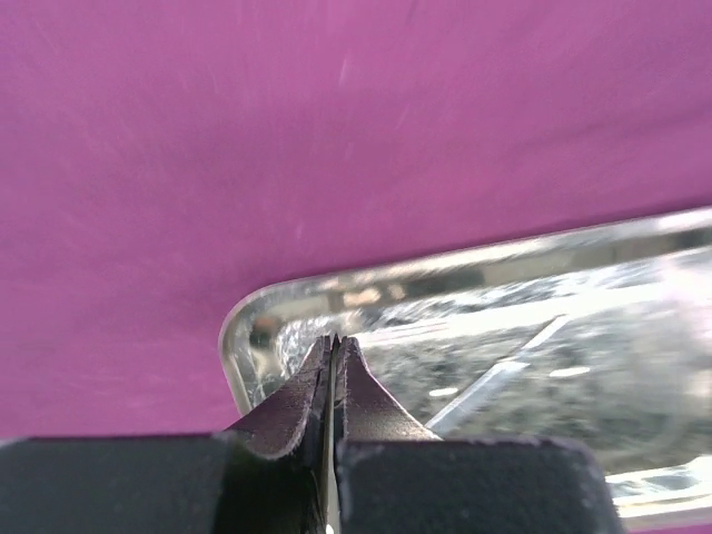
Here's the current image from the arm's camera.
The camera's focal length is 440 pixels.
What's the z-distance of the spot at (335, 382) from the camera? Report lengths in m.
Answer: 0.10 meters
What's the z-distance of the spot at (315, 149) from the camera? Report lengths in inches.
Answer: 7 inches
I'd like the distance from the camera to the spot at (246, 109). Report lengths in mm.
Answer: 168 millimeters
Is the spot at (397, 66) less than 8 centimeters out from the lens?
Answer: No
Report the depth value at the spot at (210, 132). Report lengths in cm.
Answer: 17 centimeters
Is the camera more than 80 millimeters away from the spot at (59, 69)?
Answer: Yes
